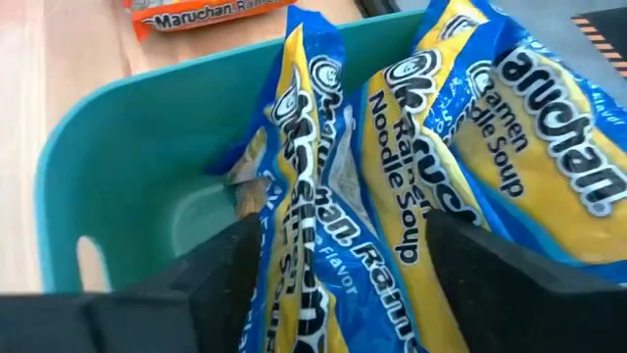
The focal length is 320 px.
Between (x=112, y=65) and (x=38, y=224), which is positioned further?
(x=112, y=65)

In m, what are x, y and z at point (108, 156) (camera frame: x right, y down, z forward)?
(-0.084, -0.008, 0.129)

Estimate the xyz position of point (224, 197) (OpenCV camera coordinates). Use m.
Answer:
(-0.052, 0.012, 0.185)

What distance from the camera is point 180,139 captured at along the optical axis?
0.527 ft

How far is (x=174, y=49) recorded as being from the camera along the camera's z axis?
0.226m

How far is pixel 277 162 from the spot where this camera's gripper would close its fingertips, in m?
0.035

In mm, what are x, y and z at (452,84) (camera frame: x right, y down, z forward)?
(51, -34, 117)

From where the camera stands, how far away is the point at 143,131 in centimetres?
14.1

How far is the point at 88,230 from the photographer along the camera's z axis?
0.113m

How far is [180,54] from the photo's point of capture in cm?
22.5

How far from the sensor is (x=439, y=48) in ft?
0.400

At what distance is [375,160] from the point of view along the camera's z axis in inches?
5.19

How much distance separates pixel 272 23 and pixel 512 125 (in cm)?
19.3

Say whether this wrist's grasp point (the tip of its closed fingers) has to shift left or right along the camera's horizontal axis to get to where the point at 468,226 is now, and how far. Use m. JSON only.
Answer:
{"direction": "right", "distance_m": 0.034}

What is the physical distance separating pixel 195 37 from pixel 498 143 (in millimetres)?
212

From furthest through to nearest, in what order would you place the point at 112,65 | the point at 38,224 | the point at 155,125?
the point at 112,65 → the point at 155,125 → the point at 38,224

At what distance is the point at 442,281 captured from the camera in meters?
0.097

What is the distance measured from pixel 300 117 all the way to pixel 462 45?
0.231ft

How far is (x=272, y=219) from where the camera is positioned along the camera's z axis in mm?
110

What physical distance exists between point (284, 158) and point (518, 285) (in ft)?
0.246

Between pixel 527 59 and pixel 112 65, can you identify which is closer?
pixel 527 59

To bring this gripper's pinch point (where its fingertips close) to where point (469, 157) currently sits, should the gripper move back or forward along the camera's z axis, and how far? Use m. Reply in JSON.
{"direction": "forward", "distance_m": 0.032}

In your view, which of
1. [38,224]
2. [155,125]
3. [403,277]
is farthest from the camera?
[155,125]

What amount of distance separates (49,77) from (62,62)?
1.4 cm

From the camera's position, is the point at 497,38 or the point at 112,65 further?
the point at 112,65

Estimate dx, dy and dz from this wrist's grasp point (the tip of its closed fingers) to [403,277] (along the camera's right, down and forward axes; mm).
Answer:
(23, 19, 10)

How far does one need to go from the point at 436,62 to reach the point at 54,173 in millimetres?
137
